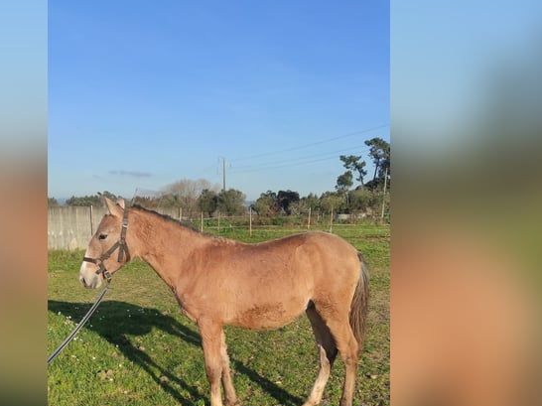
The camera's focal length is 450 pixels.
Prompt: Estimate the distance between the camera and the dun horse @ (245,291).
Response: About 9.6 ft from the camera.

